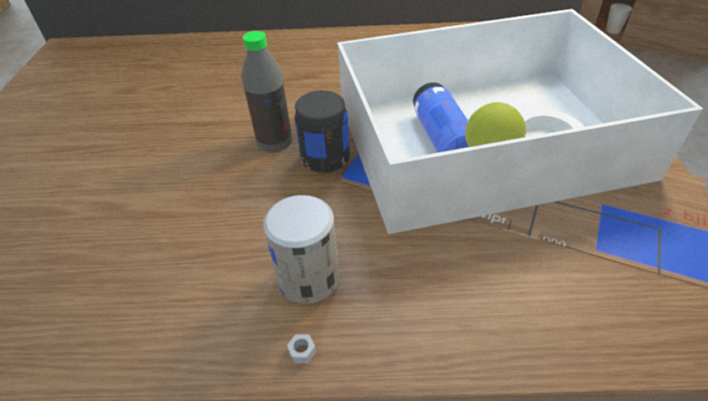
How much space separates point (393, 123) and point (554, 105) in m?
0.28

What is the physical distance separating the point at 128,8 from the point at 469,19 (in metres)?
0.73

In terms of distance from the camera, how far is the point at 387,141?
0.75 m

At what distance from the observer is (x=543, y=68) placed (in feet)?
2.83

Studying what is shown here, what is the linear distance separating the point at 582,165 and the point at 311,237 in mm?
370

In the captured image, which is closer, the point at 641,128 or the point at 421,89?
the point at 641,128

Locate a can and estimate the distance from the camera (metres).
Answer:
(303, 248), 0.479 metres

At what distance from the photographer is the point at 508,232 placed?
2.027ft

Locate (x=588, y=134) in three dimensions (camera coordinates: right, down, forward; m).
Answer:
(0.282, -0.079, 0.575)

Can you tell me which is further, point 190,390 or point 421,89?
point 421,89

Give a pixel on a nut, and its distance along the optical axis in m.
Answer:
(299, 342), 0.511 m

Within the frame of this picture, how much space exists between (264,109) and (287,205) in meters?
0.24

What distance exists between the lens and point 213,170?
2.382ft

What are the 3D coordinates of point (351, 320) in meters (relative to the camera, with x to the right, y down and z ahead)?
(-0.003, 0.135, 0.536)

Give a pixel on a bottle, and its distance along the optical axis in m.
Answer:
[265,95], 0.679 m

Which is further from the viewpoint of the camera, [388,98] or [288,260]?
[388,98]

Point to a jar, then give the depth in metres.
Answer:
(322, 131), 0.651 metres

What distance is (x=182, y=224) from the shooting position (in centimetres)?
65.0

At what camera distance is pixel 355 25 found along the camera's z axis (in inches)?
41.30

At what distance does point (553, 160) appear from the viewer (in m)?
0.59

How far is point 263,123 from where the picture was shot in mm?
713
